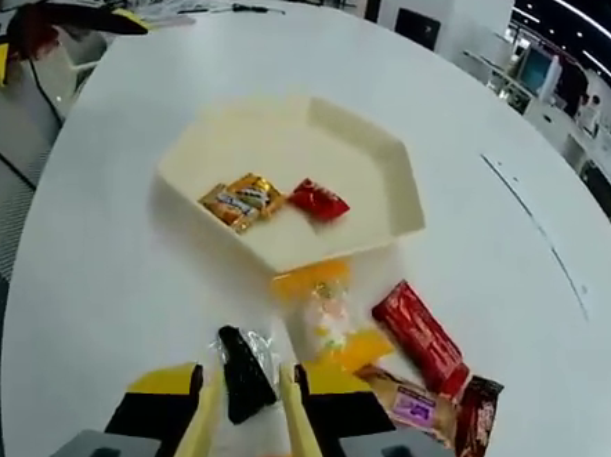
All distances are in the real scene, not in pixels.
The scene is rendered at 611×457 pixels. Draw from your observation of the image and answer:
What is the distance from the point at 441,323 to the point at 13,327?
0.30 meters

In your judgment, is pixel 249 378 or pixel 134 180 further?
pixel 134 180

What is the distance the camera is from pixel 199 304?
0.16 meters

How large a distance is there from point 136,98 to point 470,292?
0.44m

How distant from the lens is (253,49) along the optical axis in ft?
1.67

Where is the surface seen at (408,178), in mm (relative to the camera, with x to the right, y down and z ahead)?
(90, -43, 241)

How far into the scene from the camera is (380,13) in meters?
2.56

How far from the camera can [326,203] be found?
21.7cm

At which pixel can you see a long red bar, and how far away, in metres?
(419, 336), 0.166 metres

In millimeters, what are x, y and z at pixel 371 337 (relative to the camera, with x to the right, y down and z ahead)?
(40, 62, 158)

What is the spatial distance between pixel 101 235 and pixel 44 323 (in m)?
0.08

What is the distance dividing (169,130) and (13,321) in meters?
0.24

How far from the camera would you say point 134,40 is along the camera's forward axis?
526 mm

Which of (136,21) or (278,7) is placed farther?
(278,7)

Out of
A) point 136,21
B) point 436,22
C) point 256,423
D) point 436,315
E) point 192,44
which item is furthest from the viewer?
point 436,22

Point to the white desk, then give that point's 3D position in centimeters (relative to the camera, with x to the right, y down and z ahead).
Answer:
(133, 253), at (-11.7, 1.7, 17.5)

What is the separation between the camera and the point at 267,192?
21.4 centimetres

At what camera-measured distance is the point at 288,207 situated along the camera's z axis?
0.22m

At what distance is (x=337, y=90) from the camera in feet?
1.36

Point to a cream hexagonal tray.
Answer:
[367,156]
